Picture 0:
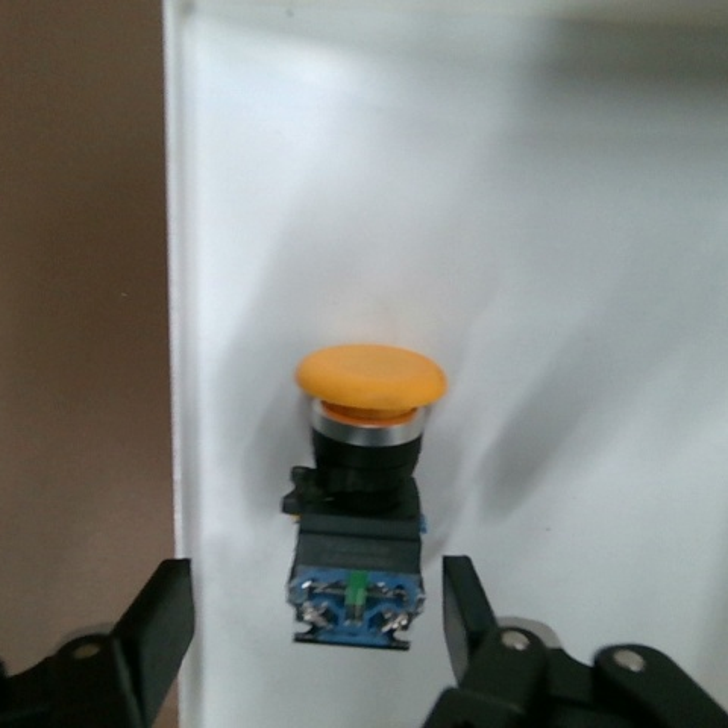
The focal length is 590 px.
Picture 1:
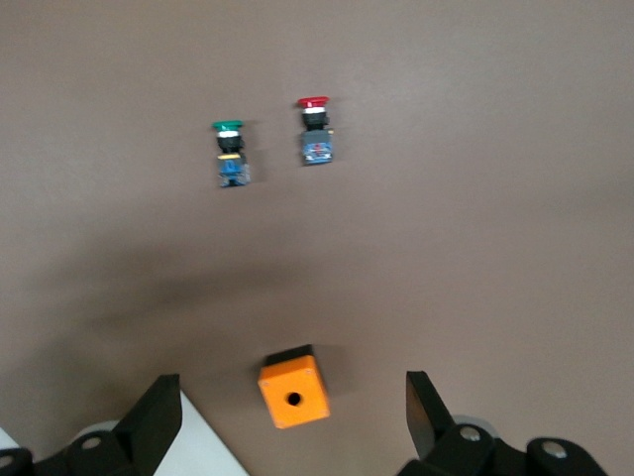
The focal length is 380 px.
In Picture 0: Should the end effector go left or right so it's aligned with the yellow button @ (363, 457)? right
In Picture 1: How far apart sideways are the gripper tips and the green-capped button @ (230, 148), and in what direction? left: 9 centimetres
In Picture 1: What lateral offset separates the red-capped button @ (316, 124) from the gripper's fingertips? right: 1 centimetre
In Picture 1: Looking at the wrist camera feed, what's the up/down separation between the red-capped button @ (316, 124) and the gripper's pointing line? up: 16 centimetres
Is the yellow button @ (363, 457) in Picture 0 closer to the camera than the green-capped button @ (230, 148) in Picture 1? yep
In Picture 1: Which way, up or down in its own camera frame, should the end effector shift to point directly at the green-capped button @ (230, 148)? up
